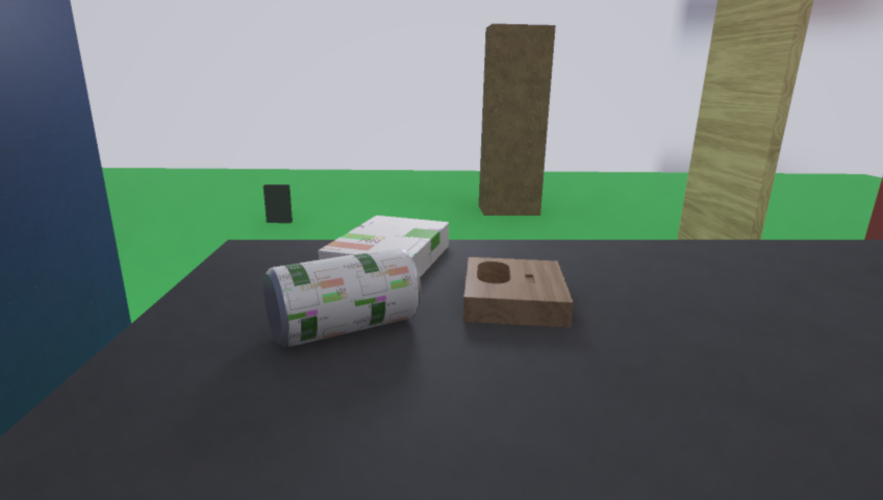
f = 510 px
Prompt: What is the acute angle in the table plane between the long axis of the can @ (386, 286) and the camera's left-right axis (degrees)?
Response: 31°.

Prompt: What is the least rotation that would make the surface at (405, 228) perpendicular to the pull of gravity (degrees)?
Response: 0°.

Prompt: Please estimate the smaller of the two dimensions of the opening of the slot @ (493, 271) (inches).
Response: 1.3 inches.

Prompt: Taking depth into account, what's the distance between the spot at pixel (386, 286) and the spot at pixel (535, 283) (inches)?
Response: 6.1 inches.

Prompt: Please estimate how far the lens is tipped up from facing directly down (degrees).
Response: 72°.

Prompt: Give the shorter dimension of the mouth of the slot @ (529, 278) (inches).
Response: 0.3 inches.

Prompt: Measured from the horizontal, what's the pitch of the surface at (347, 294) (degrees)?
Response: 66°.

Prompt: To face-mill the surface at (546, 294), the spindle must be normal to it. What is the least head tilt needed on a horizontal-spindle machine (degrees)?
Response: 90°.

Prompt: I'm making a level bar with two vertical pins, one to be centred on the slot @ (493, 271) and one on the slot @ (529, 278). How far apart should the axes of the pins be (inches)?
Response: 1.5 inches.

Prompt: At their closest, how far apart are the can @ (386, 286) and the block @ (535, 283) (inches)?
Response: 1.6 inches.

